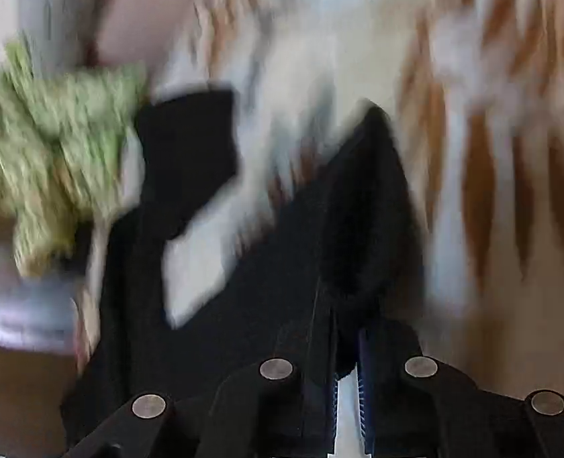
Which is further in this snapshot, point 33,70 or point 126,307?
point 33,70

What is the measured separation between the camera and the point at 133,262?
40.7 centimetres

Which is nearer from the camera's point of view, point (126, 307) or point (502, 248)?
point (502, 248)

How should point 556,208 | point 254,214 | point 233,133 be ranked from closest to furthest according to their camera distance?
point 556,208
point 254,214
point 233,133

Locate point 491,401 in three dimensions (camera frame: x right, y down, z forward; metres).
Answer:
(0.038, 0.034, 0.066)

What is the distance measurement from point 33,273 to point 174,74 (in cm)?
76.2

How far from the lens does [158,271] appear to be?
36.4cm

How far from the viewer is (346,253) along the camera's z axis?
0.408ft

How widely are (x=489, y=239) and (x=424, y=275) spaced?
26mm

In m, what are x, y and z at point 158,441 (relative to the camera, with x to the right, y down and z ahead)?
(-0.022, 0.037, 0.063)

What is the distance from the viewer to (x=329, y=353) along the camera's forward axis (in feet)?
0.288

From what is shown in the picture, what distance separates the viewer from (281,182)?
0.215 meters

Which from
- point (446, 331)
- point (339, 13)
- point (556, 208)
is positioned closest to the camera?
point (556, 208)

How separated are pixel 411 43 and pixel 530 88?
0.208 feet

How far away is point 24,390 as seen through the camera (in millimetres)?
1111

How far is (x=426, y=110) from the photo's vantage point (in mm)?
125

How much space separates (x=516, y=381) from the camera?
86 mm

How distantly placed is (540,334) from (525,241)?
2.4 centimetres

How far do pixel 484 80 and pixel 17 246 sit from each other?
1.078 m

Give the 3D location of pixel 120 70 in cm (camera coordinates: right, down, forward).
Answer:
(-32.3, -29.4, 71.8)

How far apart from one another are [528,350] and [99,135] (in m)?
0.770

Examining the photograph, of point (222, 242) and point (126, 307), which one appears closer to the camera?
point (222, 242)

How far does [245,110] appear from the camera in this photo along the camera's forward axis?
281 millimetres
